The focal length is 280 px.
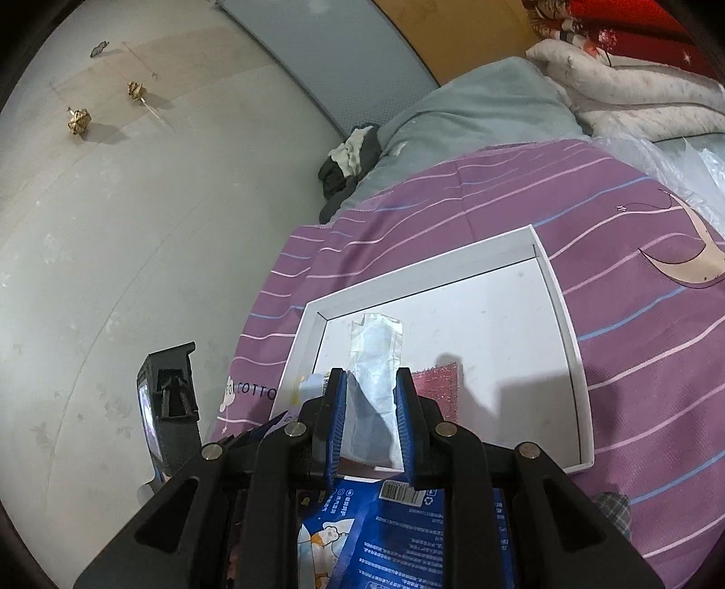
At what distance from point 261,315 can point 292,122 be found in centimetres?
73.5

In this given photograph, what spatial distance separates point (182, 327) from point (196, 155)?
1.301 feet

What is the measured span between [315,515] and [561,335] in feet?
0.698

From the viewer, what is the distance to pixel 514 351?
188 millimetres

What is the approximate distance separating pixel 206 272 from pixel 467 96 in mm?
736

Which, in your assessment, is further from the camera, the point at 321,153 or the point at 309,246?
the point at 321,153

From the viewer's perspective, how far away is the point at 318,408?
0.294 feet

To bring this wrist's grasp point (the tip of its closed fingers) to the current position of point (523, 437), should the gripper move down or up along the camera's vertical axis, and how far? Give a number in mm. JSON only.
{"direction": "down", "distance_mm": 51}

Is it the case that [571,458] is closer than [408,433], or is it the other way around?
[408,433]

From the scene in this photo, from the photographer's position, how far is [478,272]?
0.816 feet

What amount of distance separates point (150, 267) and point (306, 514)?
0.491 m

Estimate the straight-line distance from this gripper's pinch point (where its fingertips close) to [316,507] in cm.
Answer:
10.6

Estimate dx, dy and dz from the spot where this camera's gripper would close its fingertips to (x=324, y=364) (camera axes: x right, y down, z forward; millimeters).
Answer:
(-51, 32, 175)

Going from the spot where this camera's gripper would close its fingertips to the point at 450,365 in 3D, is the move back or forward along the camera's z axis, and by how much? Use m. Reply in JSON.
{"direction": "forward", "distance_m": 0.076}

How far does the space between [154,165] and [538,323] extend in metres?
0.696

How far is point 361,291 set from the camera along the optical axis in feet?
0.989

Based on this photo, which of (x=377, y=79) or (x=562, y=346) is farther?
(x=377, y=79)

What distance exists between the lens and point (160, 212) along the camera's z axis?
0.419 meters

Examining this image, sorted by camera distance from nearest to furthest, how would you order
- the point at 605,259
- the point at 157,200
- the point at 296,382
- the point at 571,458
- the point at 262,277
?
the point at 571,458 → the point at 605,259 → the point at 296,382 → the point at 157,200 → the point at 262,277

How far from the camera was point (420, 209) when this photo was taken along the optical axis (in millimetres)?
333

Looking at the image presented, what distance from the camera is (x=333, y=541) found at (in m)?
0.120

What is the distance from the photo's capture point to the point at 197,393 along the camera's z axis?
0.438 metres

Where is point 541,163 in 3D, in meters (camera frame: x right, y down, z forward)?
(0.207, -0.167, 0.255)

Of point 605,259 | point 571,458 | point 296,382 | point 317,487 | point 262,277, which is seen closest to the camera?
point 317,487

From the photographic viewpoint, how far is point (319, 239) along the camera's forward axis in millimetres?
484

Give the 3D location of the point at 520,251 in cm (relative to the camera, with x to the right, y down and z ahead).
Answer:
(13.7, -4.7, 22.1)

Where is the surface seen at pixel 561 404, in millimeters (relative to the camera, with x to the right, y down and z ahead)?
(127, 66, 142)
